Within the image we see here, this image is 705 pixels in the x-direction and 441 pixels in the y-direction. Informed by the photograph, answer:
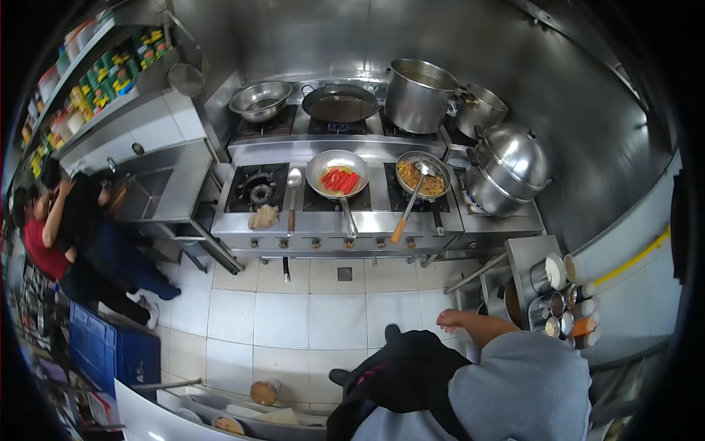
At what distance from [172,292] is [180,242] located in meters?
0.581

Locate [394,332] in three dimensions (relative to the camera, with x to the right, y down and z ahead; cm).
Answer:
(31.4, 65.5, 127.4)

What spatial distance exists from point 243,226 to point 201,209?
490 mm

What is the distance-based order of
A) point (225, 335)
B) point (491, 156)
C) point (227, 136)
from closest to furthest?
1. point (491, 156)
2. point (227, 136)
3. point (225, 335)

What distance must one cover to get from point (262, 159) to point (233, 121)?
28.9cm

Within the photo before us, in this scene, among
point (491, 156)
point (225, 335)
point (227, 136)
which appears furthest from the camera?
point (225, 335)

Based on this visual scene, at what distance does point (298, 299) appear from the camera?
57.90 inches

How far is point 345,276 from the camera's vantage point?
1.549 metres

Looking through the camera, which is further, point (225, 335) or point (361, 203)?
point (225, 335)

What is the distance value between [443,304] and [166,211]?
5.903 ft

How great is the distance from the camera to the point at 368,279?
153.3 cm

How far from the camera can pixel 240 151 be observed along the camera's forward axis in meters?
1.113

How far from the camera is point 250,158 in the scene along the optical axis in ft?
3.685

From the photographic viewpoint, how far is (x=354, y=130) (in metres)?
1.099

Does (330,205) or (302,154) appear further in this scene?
(302,154)

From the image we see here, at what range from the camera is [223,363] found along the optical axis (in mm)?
1167

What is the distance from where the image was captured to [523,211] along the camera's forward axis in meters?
0.871

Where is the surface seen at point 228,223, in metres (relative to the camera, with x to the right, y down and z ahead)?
(-0.524, -0.013, 0.925)

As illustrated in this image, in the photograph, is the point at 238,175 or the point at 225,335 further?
the point at 225,335

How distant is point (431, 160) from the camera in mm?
1037

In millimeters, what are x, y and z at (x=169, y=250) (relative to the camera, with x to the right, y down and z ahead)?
(-1304, 179, 1307)

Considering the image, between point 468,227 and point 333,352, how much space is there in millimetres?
1092

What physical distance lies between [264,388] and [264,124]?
56.27 inches
